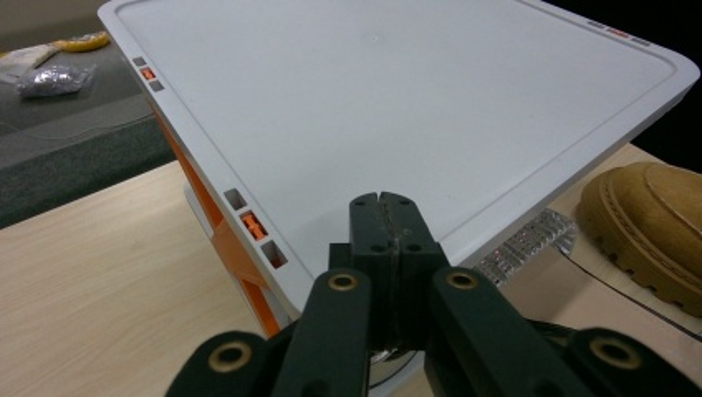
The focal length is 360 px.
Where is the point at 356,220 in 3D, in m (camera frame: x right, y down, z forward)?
(0.002, 0.006, 0.089)

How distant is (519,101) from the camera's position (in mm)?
166

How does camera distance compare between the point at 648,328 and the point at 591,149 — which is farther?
the point at 648,328

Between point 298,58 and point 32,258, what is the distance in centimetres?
28.9

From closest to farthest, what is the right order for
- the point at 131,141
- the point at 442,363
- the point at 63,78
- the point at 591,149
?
the point at 442,363 < the point at 591,149 < the point at 131,141 < the point at 63,78

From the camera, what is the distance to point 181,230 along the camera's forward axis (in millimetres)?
318

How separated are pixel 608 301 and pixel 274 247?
11.80 inches

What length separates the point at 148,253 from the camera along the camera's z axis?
0.991 feet

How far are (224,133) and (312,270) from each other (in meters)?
0.083

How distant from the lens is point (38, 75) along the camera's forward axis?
1551mm

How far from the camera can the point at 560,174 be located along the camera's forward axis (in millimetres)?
131

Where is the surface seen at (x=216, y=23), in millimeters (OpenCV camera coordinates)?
(-78, -103, 210)

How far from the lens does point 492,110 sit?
0.530 ft

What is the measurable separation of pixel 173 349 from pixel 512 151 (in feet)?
0.830

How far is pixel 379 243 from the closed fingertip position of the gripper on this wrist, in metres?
0.034

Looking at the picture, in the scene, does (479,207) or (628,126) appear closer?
(479,207)

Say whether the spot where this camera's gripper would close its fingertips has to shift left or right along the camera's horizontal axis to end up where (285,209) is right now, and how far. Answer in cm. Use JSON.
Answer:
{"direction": "left", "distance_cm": 3.2}

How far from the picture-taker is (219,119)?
15.2 cm

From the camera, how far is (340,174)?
0.431 ft

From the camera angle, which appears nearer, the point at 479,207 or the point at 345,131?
the point at 479,207

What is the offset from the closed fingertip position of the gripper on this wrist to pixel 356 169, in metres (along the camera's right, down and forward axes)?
(-0.008, -0.017, 0.022)

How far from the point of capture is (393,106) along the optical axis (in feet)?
0.534

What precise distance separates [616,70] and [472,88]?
8.0 centimetres

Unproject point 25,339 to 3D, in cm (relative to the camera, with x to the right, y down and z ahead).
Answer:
(-23.0, 10.1, 25.3)

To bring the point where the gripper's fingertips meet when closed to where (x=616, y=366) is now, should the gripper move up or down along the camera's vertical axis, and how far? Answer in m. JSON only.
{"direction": "down", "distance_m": 0.018}

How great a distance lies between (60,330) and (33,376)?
0.101 ft

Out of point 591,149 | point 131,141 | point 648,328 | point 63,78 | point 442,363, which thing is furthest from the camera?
point 63,78
